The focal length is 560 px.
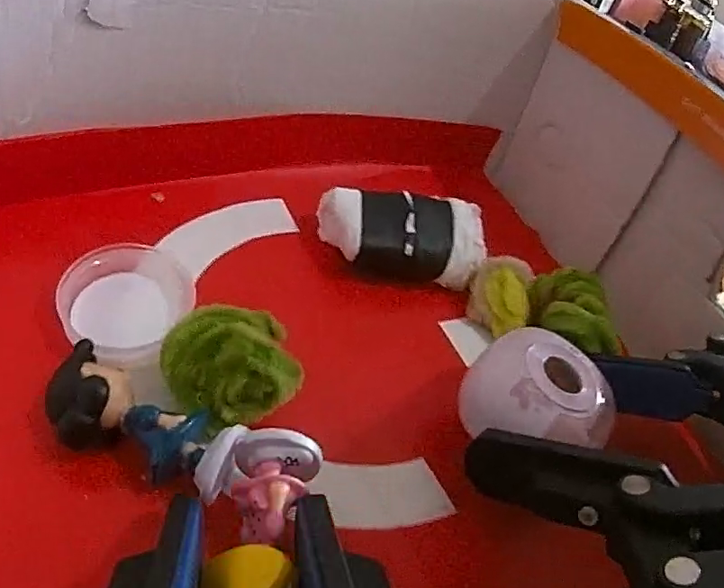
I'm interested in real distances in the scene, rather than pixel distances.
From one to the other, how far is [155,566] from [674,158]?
23.4 centimetres

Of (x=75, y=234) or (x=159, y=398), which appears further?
(x=75, y=234)

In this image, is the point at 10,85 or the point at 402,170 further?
the point at 402,170

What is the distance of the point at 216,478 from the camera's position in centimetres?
11.5

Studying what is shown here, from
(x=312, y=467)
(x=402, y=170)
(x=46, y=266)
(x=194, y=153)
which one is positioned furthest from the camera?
(x=402, y=170)

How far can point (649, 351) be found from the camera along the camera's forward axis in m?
0.22

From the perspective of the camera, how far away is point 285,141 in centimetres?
22.8

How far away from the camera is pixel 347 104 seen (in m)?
0.23

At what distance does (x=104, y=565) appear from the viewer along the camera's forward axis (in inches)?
4.22

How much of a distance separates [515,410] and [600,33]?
0.601 feet

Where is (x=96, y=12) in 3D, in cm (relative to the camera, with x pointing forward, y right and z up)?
(15.3, -8.2, 9.9)

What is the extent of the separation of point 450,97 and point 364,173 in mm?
57

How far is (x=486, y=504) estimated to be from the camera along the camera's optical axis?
15.2 cm

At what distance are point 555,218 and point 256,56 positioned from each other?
0.516 feet

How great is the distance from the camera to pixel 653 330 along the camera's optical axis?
0.22m

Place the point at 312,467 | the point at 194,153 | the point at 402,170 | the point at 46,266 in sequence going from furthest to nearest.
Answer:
the point at 402,170 > the point at 194,153 > the point at 46,266 > the point at 312,467

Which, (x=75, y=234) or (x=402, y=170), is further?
(x=402, y=170)

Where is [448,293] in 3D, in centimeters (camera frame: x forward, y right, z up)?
(21.6, 3.4, 0.1)

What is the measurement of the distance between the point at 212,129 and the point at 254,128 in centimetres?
1.8

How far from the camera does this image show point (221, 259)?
0.623 ft

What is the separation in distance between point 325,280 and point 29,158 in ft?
0.39

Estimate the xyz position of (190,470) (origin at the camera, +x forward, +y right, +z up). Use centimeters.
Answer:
(12.7, -4.2, -4.4)

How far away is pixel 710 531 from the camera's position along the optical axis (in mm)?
89
